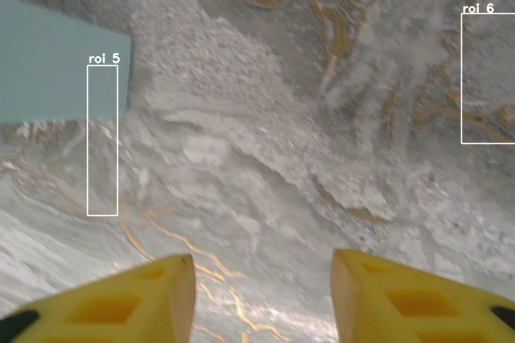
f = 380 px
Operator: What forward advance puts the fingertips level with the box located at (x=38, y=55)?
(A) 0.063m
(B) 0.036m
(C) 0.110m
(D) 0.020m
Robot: A
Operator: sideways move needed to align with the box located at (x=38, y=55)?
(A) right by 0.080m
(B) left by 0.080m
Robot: B
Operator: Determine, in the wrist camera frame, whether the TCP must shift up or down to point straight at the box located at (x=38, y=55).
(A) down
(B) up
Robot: B
